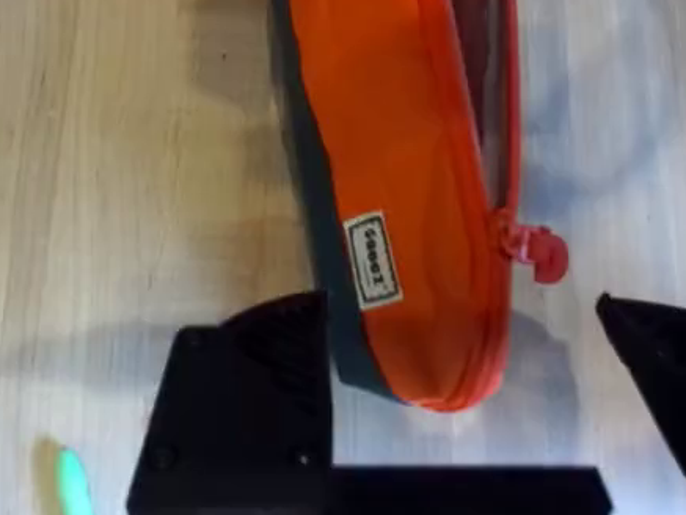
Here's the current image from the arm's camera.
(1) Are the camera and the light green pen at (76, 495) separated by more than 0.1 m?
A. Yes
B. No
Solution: A
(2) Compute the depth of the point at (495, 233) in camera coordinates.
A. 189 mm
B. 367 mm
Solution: A
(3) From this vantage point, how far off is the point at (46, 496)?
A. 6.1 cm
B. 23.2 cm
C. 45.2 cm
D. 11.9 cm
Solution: B
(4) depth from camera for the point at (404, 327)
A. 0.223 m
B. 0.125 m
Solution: A
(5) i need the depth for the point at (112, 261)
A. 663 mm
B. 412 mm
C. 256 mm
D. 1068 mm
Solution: C
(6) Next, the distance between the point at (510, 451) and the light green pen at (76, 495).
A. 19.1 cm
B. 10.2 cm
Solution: A
